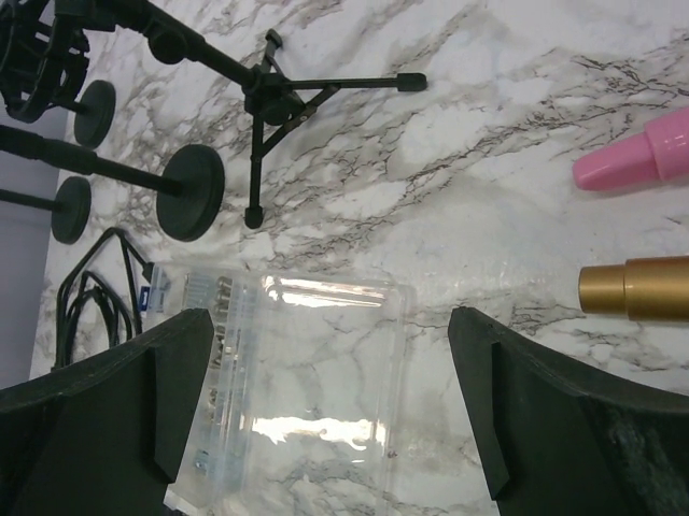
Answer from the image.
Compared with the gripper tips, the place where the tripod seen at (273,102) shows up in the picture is higher.
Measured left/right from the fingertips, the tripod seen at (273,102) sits 4.9 centimetres left.
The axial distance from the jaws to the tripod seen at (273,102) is 22.2 centimetres.
